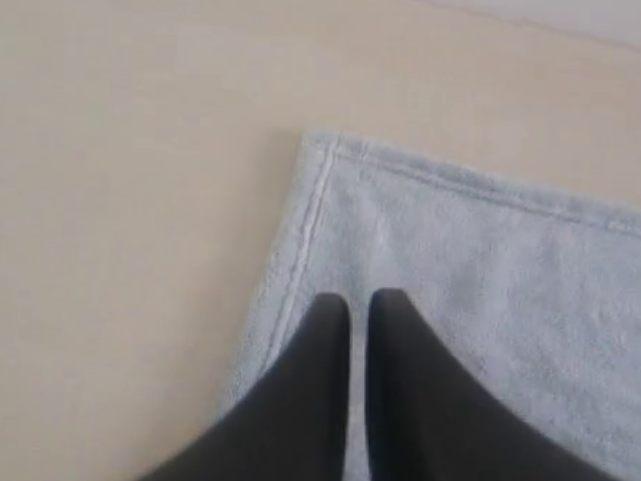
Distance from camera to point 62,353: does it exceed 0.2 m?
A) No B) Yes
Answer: B
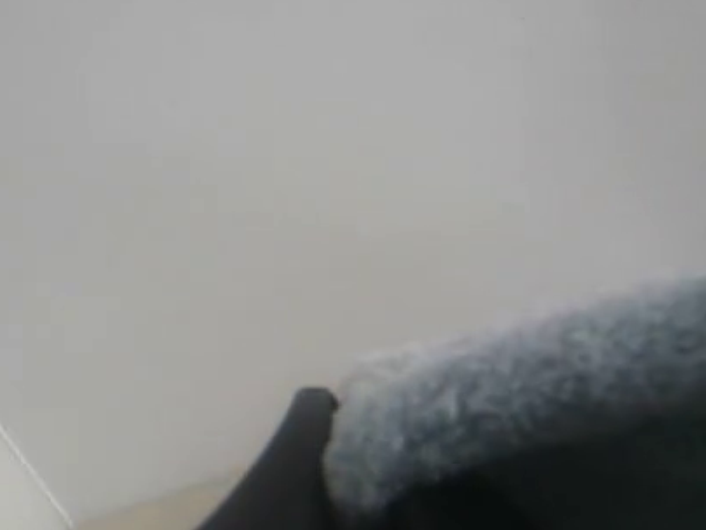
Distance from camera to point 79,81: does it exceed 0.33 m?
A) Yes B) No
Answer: A
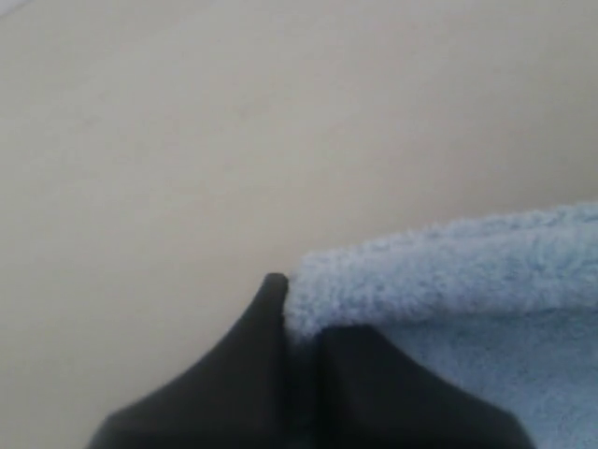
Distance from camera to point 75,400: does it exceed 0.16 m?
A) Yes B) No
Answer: A
